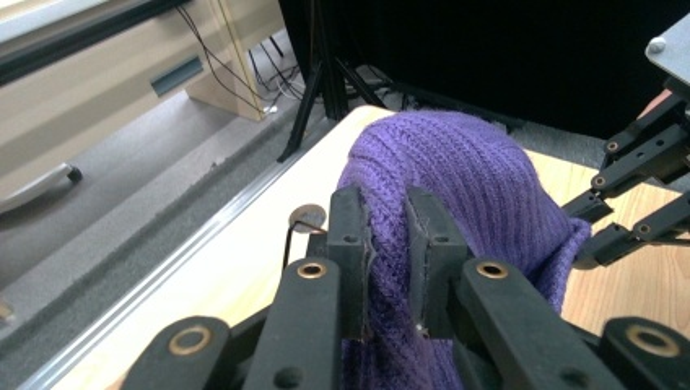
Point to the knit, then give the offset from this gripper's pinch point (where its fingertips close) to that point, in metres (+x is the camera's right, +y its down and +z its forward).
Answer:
(456, 174), offset (0.029, -0.014, 0.011)

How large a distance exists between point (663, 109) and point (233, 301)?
1.271ft

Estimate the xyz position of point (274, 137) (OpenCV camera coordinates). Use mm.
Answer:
(-307, -253, 1560)

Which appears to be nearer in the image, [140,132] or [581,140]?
[581,140]

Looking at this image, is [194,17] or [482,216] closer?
[482,216]

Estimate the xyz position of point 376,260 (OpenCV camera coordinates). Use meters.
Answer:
(0.009, 0.017, 0.092)

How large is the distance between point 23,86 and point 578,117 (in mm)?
1675

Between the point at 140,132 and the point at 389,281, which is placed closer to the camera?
the point at 389,281

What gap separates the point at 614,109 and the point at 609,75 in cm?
12.1

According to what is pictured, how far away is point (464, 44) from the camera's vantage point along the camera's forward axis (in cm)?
126.6

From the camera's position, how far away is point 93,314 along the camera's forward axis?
1.07 meters

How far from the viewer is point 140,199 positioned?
139.2 cm

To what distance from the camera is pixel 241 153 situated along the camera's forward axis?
1.51 metres

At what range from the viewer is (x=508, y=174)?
13.0 centimetres

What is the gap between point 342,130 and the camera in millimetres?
568

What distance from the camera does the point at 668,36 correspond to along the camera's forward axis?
145 millimetres

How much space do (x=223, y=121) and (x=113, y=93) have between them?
59.3cm

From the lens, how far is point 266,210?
18.55 inches
